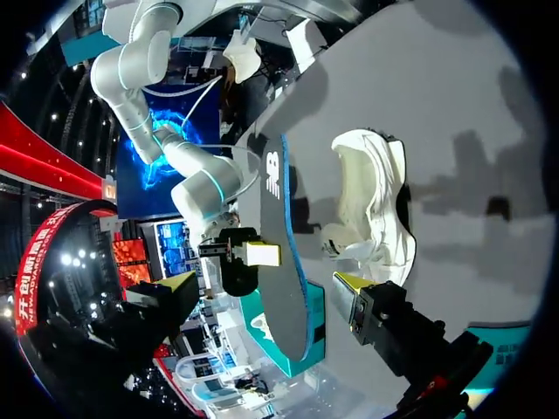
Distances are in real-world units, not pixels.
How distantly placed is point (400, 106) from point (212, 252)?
38.4 centimetres

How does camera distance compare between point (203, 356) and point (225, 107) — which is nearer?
point (225, 107)

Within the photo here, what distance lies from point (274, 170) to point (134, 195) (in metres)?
2.28

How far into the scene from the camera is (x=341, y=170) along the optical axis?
380 millimetres

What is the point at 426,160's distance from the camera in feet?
0.69

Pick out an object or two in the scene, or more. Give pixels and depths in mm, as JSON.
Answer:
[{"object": "insole", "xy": [283, 301], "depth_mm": 174}, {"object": "shoe", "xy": [376, 205], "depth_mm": 207}]

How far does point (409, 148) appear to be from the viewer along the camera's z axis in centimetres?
23.4

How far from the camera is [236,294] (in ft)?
0.88

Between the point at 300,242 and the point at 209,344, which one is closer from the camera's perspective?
the point at 300,242

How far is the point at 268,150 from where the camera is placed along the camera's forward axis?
21.3 centimetres

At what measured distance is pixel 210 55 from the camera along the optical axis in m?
3.50

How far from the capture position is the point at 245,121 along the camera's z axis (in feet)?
8.39

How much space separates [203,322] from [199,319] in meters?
0.28

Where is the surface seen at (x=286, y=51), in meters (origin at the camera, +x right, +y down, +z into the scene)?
(0.151, -1.740, 1.482)

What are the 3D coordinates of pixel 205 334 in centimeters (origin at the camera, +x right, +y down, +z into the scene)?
(-214.0, 399.5, 458.7)

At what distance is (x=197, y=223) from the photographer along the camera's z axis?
1.310 feet

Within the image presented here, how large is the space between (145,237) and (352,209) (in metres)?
6.75

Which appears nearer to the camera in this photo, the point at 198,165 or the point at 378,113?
the point at 378,113
